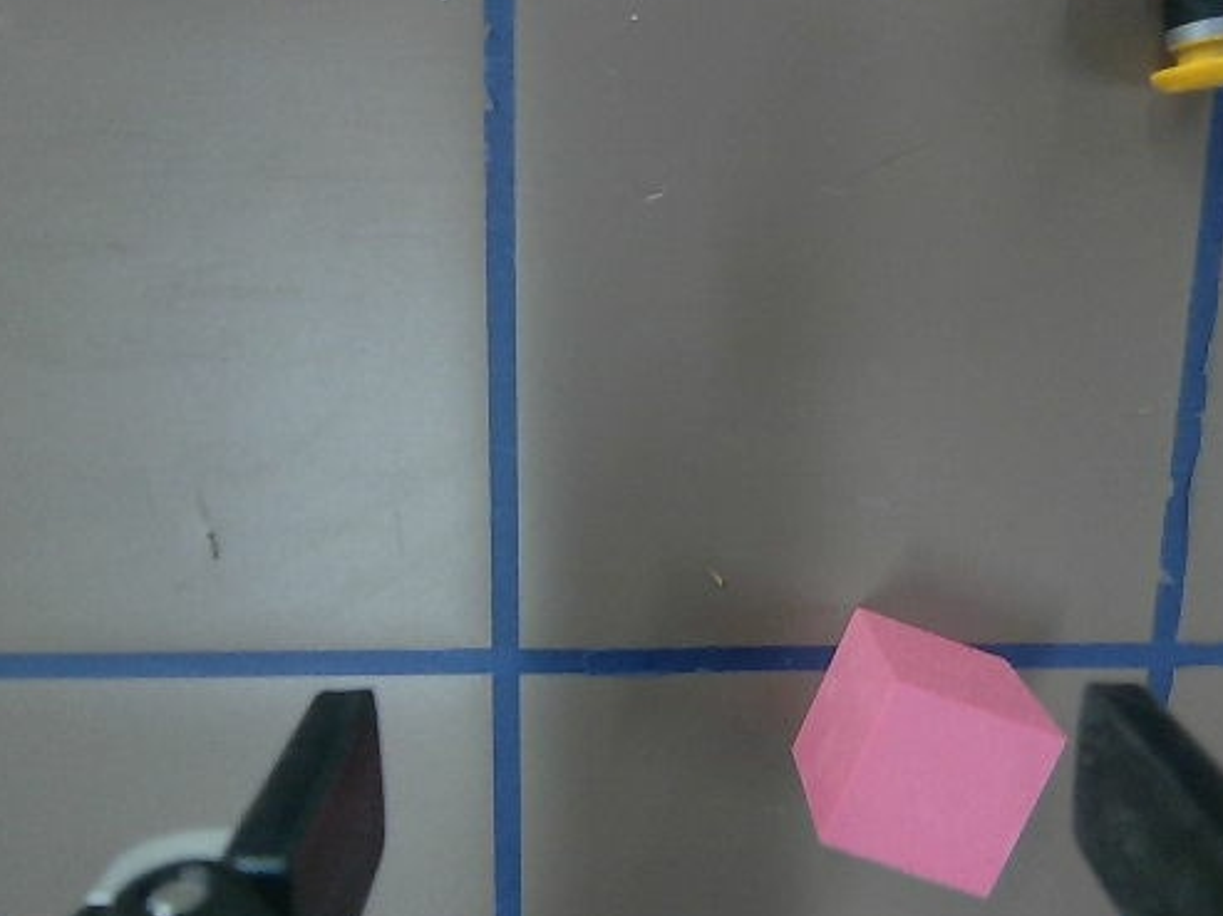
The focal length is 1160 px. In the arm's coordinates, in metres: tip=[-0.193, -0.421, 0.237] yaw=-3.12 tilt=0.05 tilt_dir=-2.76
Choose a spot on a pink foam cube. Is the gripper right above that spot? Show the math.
Pink foam cube: pixel (929, 748)
Where the gripper would land: (662, 411)
Offset right in the image ≈ 0.080 m
Offset up in the image ≈ -0.097 m
Image right, in the arm's axes = (cos(yaw), sin(yaw)) = (cos(-3.12), sin(-3.12)) = (-1.000, -0.022)
Image up, in the arm's axes = (-sin(yaw), cos(yaw)) = (0.022, -1.000)
Move = offset right * image right + offset up * image up = 0.080 * (-1.000, -0.022) + (-0.097) * (0.022, -1.000) = (-0.082, 0.095) m
Goal = tip + move = (-0.193, -0.421) + (-0.082, 0.095) = (-0.275, -0.326) m
Length of the move = sqrt((-0.082)^2 + 0.095^2) = 0.125 m
Lined up (within 0.02 m)? 0.125 >= 0.02, so no
